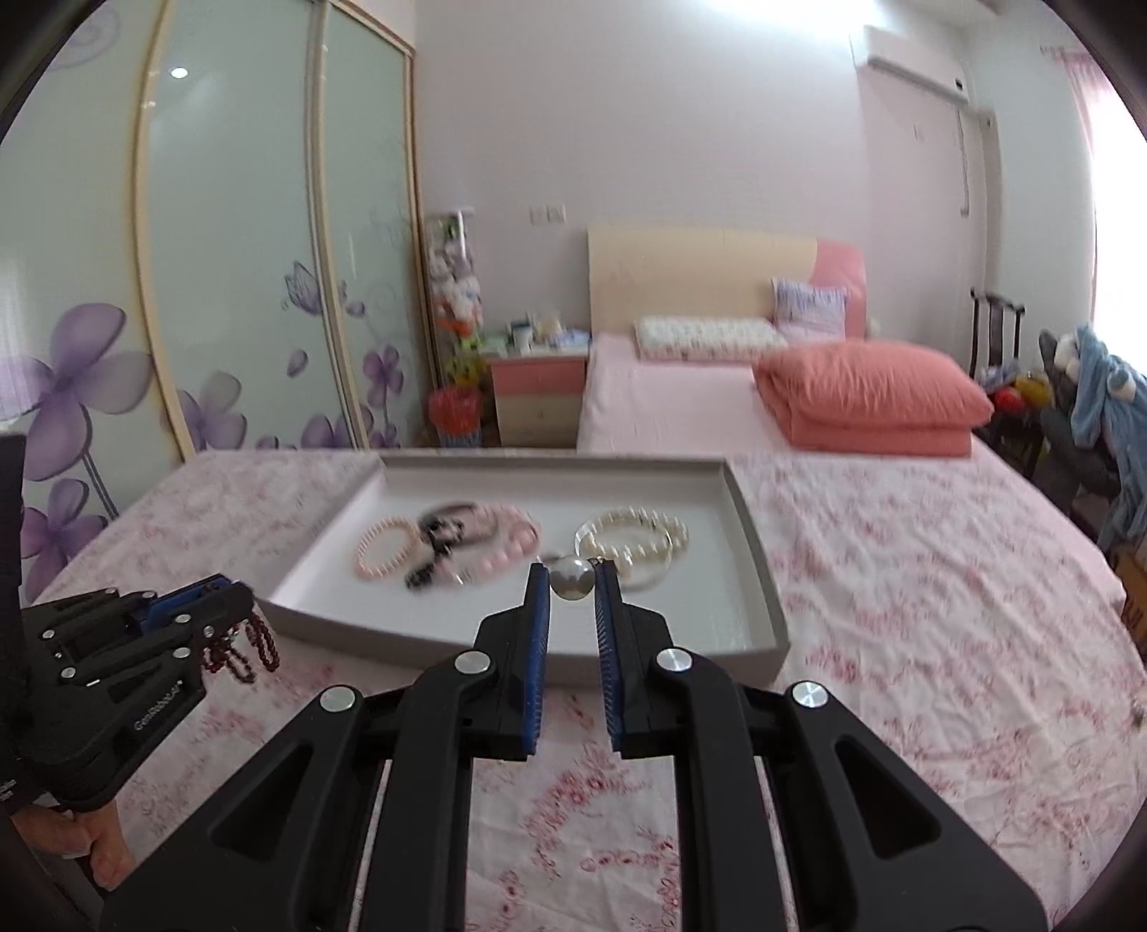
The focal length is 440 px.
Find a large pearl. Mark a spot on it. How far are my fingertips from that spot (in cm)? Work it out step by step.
Where the fingertips would meet: at (576, 587), depth ≈ 12.9 cm
Large pearl: at (571, 574), depth ≈ 12.0 cm
Ahead = object depth − fingertip depth = 12.0 − 12.9 = -0.9 cm
Right of the fingertips ≈ -0.1 cm
Down from the fingertips ≈ -0.6 cm
Distance = √(ahead² + right² + down²) = √((-0.9)² + (-0.1)² + (-0.6)²) = 1.1 cm
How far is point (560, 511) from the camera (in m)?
0.367
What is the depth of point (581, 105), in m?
1.662
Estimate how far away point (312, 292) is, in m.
1.296
